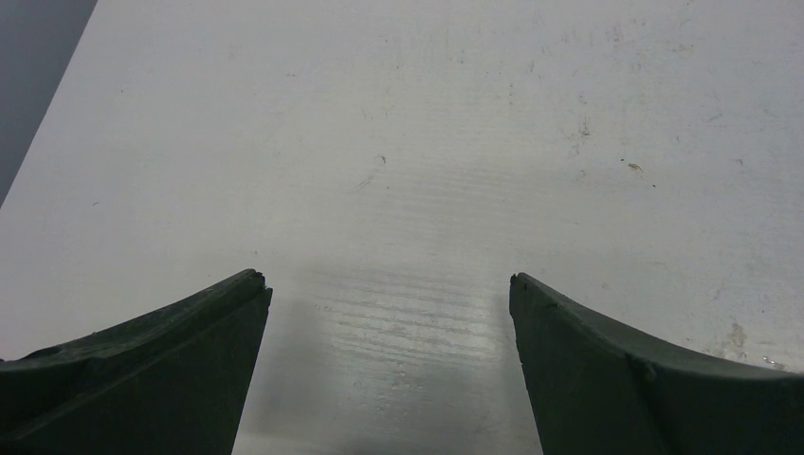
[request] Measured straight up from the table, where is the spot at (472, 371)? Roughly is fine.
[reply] Roughly 0 inches
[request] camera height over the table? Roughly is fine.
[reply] Roughly 7 inches
